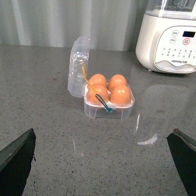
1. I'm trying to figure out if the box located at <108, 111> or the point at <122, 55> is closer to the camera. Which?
The box located at <108, 111>
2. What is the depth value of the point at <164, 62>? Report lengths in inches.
20.0 in
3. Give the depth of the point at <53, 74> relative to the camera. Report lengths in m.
0.491 m
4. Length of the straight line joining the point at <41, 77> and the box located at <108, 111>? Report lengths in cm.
25.3 cm
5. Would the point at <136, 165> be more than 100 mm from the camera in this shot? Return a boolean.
True
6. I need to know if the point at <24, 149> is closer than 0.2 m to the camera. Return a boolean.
True
